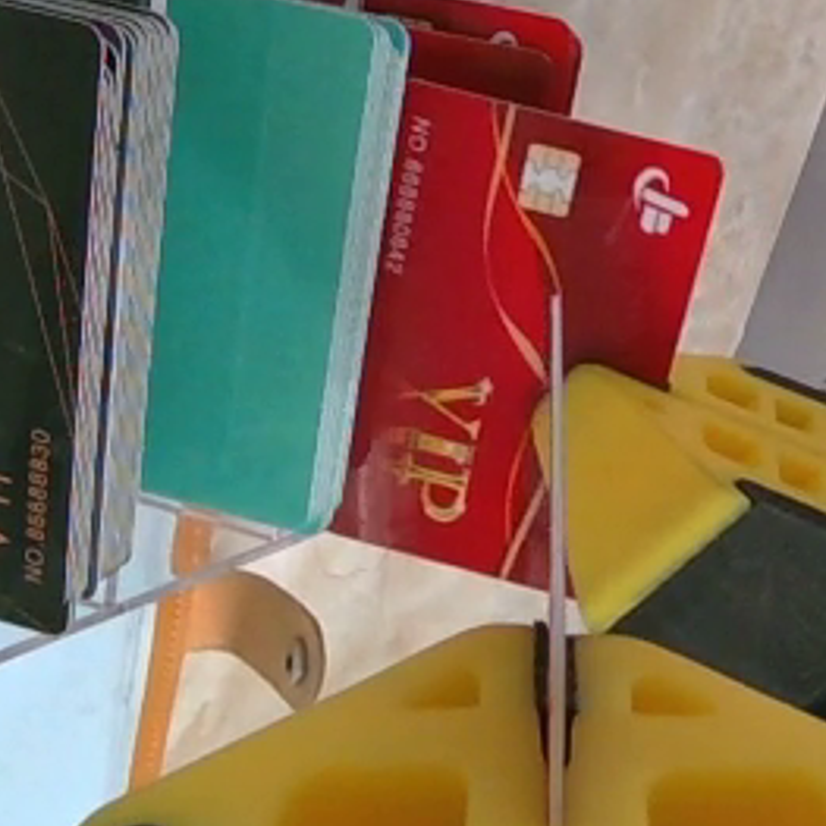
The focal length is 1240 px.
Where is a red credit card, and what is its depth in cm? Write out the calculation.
Position in the image: (516, 205)
Edges: (457, 563), (568, 121)
Size in pixels = √((568 − 457)² + (563 − 121)²) = 456 px
Physical size ≈ 8.0 cm
Distance from the camera = focal length × physical size ÷ size in pixels = 1240 × 8.0 ÷ 456 = 21.8 cm
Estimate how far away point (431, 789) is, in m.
0.070
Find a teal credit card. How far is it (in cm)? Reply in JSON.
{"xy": [293, 83], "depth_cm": 17.8}
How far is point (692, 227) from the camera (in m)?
0.199
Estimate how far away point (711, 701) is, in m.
0.078
